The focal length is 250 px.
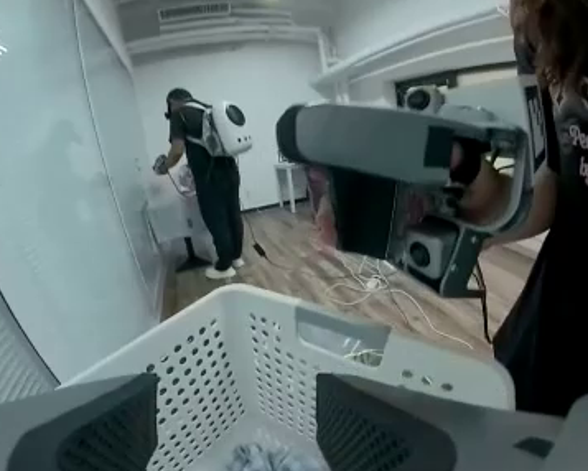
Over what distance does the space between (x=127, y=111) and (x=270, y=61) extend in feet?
7.618

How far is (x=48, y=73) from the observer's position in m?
0.594

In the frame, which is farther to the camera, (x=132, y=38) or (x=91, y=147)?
(x=132, y=38)

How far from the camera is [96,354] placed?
611 millimetres

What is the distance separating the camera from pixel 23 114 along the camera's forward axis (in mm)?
449

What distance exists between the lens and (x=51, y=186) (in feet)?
1.903

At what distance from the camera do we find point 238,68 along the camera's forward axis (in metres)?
3.221

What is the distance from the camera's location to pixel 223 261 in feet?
6.417

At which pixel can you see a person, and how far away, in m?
(208,180), 1.700 m

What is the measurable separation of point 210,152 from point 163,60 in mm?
2503

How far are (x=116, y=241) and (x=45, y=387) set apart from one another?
91.3 cm

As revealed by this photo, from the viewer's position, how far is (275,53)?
3376 mm

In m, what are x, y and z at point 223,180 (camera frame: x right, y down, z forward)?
(-0.501, -0.410, 1.742)

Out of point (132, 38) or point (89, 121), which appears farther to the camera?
point (132, 38)

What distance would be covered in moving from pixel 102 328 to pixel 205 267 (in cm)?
145.7

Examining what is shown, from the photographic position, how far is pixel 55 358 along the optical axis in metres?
0.405

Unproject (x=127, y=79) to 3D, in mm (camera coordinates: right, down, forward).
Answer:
(-1796, -1868, 2225)

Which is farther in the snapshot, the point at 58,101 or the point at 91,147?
the point at 91,147

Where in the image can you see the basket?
(256, 354)
